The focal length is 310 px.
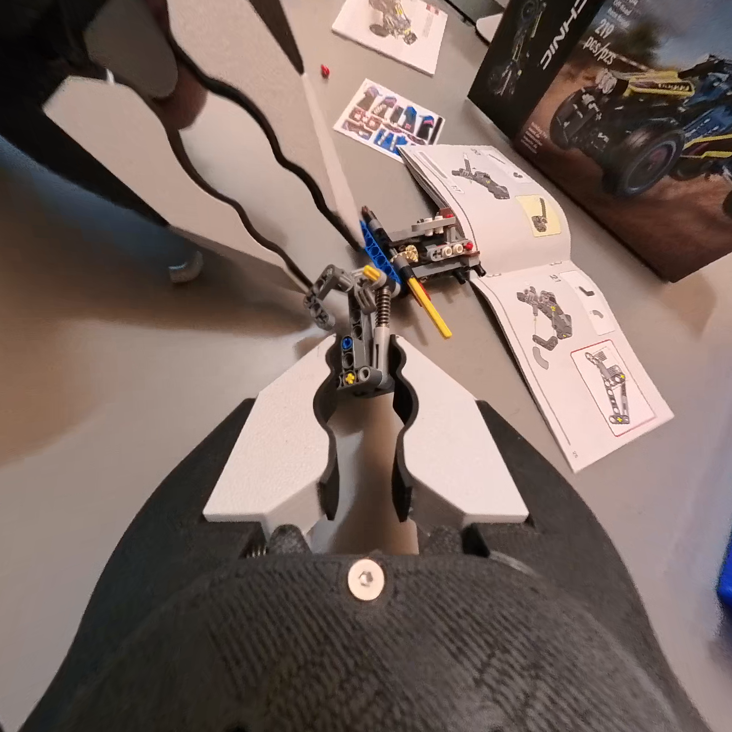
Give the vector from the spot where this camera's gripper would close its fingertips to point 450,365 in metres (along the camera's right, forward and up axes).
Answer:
(0.051, 0.032, -0.014)

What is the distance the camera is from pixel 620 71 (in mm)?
218

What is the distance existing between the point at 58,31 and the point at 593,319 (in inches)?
11.56

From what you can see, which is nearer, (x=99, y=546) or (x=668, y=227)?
(x=99, y=546)

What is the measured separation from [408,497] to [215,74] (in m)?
0.142

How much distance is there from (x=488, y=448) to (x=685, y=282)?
13.42 inches

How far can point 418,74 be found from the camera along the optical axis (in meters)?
0.299

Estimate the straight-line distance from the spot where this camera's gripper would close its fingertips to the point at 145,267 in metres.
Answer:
0.122

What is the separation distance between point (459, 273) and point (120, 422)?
0.636ft

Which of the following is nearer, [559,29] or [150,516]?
[150,516]

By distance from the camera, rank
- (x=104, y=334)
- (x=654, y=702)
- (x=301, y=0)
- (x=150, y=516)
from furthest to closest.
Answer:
(x=301, y=0), (x=104, y=334), (x=150, y=516), (x=654, y=702)

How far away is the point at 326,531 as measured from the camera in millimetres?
136

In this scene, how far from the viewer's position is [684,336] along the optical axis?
0.249 m

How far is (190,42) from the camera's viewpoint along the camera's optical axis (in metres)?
0.095

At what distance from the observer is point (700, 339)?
9.94 inches

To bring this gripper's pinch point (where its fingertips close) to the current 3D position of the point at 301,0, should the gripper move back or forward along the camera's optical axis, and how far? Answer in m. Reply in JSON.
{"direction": "forward", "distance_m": 0.143}

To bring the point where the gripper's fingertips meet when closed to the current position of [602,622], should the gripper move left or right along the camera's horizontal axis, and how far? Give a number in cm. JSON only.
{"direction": "right", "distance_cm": 3.7}

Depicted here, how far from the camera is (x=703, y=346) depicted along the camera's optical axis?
0.249 m

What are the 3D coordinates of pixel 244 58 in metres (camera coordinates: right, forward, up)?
(-0.040, 0.100, 0.100)

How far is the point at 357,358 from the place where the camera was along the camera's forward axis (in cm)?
13.1

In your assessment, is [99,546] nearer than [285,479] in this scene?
No

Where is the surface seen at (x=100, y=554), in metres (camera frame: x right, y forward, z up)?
(-0.100, 0.115, -0.071)

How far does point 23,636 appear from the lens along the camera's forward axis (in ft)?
0.338

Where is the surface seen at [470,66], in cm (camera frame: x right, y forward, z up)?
(11.3, 33.1, 32.2)

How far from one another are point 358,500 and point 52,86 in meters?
0.181

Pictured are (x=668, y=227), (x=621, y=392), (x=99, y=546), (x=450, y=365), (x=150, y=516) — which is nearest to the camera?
(x=150, y=516)

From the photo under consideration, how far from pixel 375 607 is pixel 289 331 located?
0.460 ft
